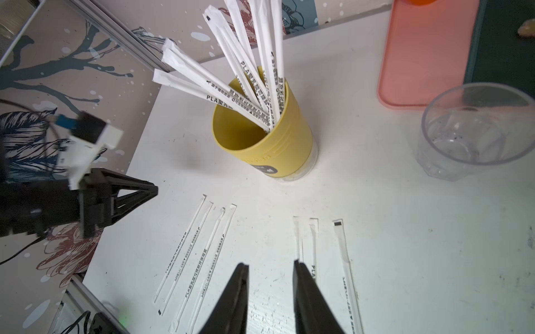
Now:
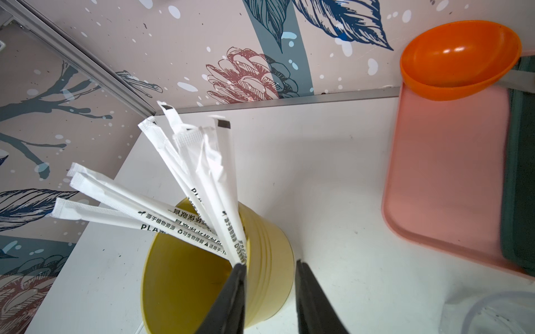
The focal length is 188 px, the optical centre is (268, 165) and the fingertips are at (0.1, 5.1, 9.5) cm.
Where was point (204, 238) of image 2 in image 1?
[249, 107]
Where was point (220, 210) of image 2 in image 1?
[269, 49]
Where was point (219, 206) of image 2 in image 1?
[270, 46]
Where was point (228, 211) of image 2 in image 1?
[275, 52]
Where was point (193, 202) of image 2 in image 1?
[240, 78]
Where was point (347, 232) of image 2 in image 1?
[350, 117]
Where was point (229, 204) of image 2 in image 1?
[277, 46]
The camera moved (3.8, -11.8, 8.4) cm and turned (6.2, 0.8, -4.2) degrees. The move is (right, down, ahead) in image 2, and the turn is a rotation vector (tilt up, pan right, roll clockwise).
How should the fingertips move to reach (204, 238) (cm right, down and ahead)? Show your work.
Same point in image 1: (249, 107)
Lens distortion: small, but non-square pixels can throw off triangulation
Depth by eye: about 18.9 cm
Right of the camera: about -6.5 cm
Down from the camera: about 6.9 cm
Offset = (right, down, depth) - fingertips = (-6.5, 6.9, 18.9) - (0.1, 5.1, 9.5) = (-6.6, 1.8, 9.4) cm
Between the fingers? no
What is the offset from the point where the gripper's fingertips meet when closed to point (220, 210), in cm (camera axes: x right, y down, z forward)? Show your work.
Same point in image 1: (269, 49)
Lens distortion: small, but non-square pixels can throw off triangulation
Depth by eye: about 12.5 cm
Right of the camera: about -3.2 cm
Down from the camera: about 2.8 cm
Offset = (right, down, depth) - fingertips = (-3.2, 2.8, 12.5) - (0.1, 5.1, 9.5) = (-3.3, -2.3, 3.0) cm
Between the fingers? no
